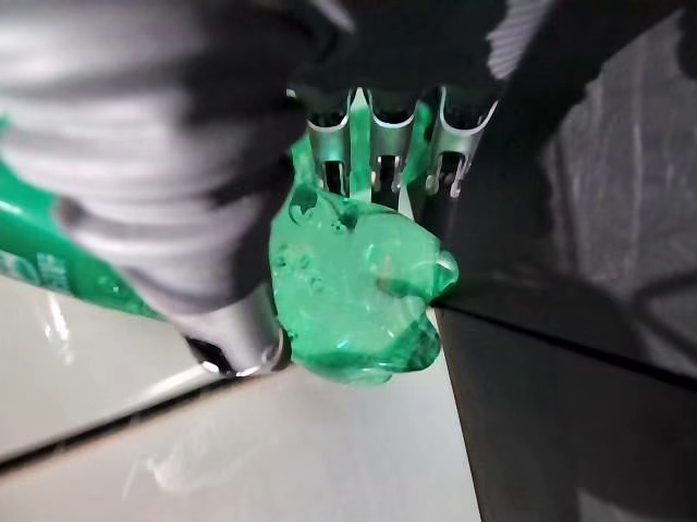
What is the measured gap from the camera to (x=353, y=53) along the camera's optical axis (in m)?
0.065

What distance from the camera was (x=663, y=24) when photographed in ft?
0.272

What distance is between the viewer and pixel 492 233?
0.164 m

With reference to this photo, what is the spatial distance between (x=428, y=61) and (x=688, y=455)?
0.497 ft

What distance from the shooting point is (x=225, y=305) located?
0.240ft

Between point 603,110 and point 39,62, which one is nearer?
point 39,62

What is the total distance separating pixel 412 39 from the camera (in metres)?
0.065

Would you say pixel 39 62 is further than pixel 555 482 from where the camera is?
No

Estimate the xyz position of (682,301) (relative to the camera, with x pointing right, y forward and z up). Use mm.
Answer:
(104, 101, -7)

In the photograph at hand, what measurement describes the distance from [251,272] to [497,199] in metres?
0.128

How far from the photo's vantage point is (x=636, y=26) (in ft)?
0.290

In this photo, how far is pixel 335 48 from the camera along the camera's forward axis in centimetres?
6.0

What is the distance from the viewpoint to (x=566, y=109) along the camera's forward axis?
0.115 meters

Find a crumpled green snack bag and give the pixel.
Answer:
(359, 283)

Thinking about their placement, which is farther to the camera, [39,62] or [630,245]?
[630,245]

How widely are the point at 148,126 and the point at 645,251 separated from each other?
137 mm

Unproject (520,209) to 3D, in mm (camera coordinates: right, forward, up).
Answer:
(79, 145, 29)

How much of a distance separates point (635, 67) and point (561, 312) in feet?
0.295
